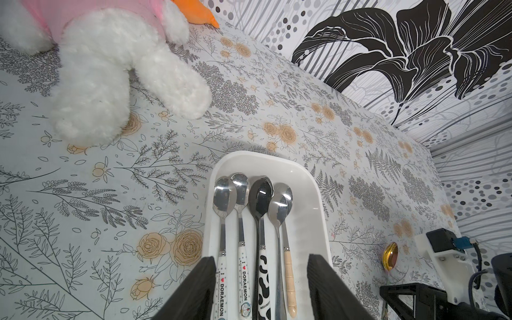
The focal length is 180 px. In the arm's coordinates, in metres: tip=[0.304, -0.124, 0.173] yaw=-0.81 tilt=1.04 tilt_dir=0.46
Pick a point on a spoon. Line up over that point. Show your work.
Spoon: pixel (224, 192)
Going straight down, the gripper lands at: (201, 264)
Offset right in the picture ≈ 0.016 m
Offset up in the picture ≈ 0.082 m
Picture right, in the arm's axes = (cos(yaw), sin(yaw)) = (cos(-0.81), sin(-0.81)) = (0.689, -0.724)
Picture up, in the arm's axes = (-sin(yaw), cos(yaw)) = (0.724, 0.689)
Move = offset right * picture right + offset up * picture up = 0.016 * (0.689, -0.724) + 0.082 * (0.724, 0.689) = (0.070, 0.045) m
Target = tip + move = (0.304, -0.124) + (0.070, 0.045) = (0.374, -0.079) m
Length of the move = sqrt(0.070^2 + 0.045^2) = 0.083 m
Lined up already (within 0.02 m)? 0.083 >= 0.02, so no
